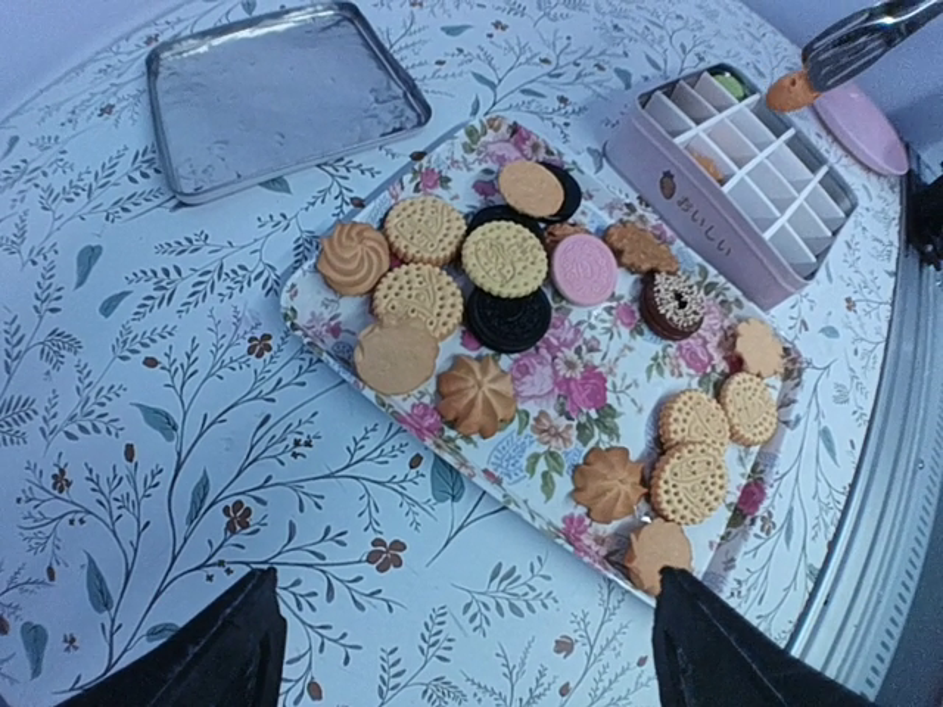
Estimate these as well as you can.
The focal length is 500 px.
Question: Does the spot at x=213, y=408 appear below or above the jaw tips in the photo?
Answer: Above.

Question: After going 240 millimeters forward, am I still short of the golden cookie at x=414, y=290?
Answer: No.

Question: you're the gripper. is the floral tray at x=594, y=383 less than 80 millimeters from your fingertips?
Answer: No.

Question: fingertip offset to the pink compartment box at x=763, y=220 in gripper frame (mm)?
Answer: Right 211 millimeters / up 36 millimeters / forward 257 millimeters.

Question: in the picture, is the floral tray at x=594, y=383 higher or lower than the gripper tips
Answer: Higher.

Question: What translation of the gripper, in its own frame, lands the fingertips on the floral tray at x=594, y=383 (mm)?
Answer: Right 71 millimeters / down 51 millimeters / forward 180 millimeters.

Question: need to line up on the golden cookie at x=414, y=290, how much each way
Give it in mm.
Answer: Left 29 millimeters / up 0 millimeters.

